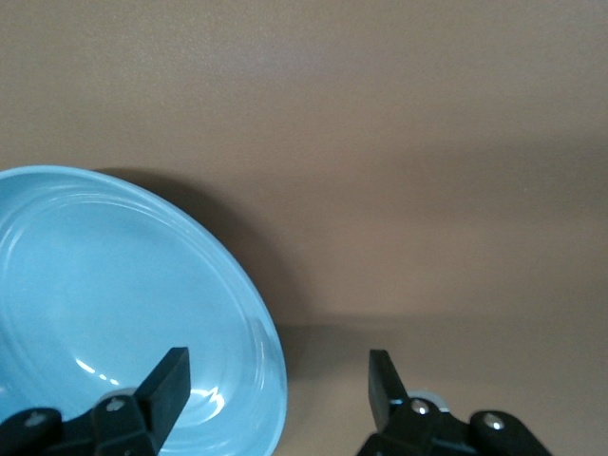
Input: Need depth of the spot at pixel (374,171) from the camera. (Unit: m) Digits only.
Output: 0.157
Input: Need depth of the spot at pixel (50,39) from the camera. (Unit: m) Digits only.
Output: 0.166
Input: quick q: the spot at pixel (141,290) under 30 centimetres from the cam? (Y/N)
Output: Y
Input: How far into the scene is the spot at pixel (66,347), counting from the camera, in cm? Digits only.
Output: 21.6
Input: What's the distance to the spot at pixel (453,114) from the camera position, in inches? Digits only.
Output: 5.7
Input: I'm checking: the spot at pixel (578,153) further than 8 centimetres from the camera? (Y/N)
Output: Y
